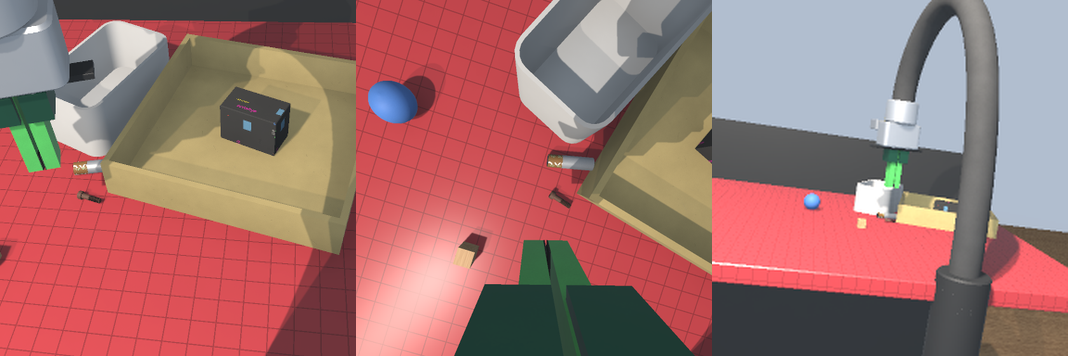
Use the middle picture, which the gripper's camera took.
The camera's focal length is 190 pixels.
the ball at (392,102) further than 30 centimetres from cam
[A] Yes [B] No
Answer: B
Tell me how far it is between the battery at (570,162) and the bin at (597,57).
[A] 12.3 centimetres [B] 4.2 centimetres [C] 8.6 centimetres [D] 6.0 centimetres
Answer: A
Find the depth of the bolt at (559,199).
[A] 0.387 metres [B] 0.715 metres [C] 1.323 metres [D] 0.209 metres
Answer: D
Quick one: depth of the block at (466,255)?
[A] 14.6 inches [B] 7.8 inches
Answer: B
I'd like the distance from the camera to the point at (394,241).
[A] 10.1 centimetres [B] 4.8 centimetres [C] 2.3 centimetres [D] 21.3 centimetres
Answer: D
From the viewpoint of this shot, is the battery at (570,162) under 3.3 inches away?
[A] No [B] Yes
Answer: A
